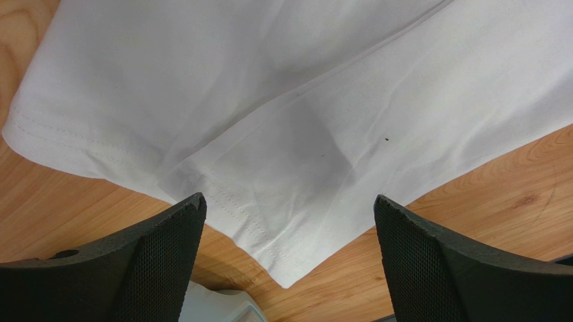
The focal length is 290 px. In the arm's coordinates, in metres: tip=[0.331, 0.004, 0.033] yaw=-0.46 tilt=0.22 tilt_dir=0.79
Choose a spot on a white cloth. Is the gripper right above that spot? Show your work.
White cloth: pixel (291, 106)
Spot straight below the gripper: (286, 171)
Offset right in the picture ≈ 0.003 m
Offset up in the picture ≈ 0.041 m
Picture right, in the arm's axes = (cos(yaw), sin(yaw)) = (cos(-0.46), sin(-0.46)) = (0.896, -0.444)
Picture up, in the arm's axes = (-sin(yaw), cos(yaw)) = (0.444, 0.896)
Move = offset right × picture right + offset up × picture up = 0.003 × (0.896, -0.444) + 0.041 × (0.444, 0.896) = (0.021, 0.035) m
Target = tip + move = (0.331, 0.004) + (0.021, 0.035) = (0.352, 0.039) m
Length of the move = √(0.021² + 0.035²) = 0.041 m
Lined up (within 0.02 m)? 0.041 ≥ 0.02, so no
